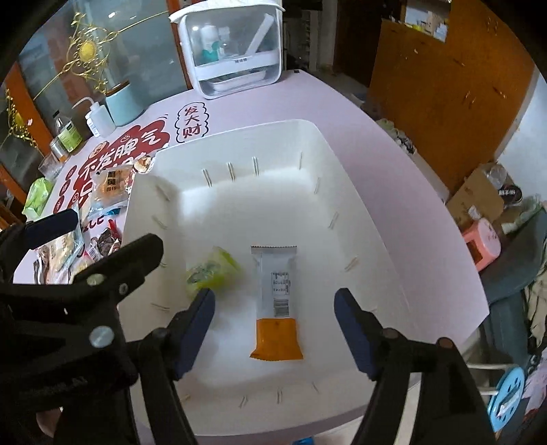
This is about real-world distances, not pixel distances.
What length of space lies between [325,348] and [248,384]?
9.6cm

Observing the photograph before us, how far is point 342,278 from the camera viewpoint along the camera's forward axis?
9.46 inches

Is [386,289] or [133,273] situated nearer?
[133,273]

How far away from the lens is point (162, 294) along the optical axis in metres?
0.231

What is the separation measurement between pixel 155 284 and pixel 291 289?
0.543 ft

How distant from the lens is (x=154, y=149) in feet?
1.279

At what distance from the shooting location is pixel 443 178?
1260 millimetres

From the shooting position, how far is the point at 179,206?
30.2cm

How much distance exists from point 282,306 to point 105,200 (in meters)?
0.332

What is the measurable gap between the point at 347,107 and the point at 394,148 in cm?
17.7

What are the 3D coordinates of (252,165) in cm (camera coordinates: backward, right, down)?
(-30.6, -3.3, -10.8)

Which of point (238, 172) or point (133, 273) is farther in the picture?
point (238, 172)

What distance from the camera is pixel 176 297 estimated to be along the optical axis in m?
0.236

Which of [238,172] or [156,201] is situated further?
[238,172]

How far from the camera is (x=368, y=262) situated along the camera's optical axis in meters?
0.195

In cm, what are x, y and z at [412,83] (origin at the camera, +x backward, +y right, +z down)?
(-111.5, 116.3, -128.2)

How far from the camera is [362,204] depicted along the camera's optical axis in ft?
0.602

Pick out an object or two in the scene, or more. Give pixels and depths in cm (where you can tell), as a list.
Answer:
- green snack packet [210,270]: 22.3 cm
- white bin [345,171]
- pink stool [480,243]
